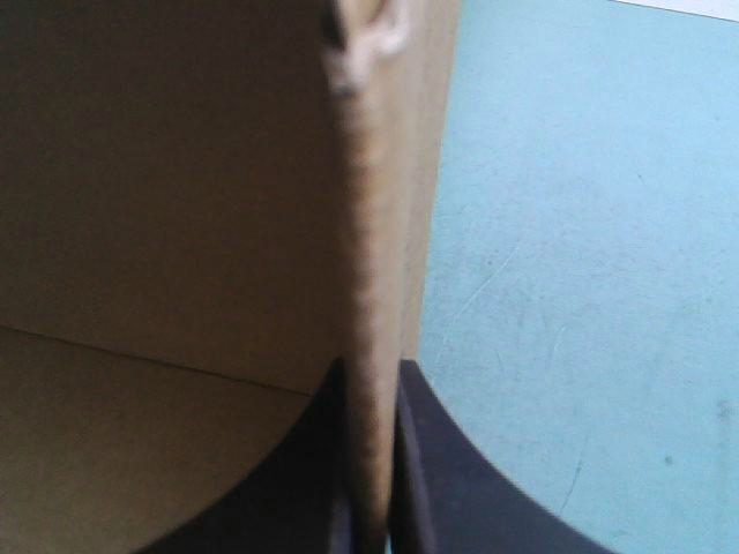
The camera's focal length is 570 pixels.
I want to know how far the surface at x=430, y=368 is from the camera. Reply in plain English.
The distance between the lens and the surface at x=430, y=368 is 0.260 metres.
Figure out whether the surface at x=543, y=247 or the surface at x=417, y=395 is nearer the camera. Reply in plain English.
In the comparison between the surface at x=417, y=395 and the surface at x=543, y=247, the closer to the camera is the surface at x=417, y=395.
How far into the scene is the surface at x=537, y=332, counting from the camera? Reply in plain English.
From the lens, the surface at x=537, y=332 is about 0.274 metres away.
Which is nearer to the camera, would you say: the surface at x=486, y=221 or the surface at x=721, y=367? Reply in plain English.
Of the surface at x=486, y=221 and the surface at x=721, y=367, the shallower in depth is the surface at x=721, y=367.
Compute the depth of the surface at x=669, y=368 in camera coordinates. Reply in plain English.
From the lens, the surface at x=669, y=368 is about 0.263 metres away.
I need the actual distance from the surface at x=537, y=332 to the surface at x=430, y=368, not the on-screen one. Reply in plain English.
Measured in 3D, the distance from the surface at x=537, y=332 to the surface at x=430, y=368 is 0.056 metres.
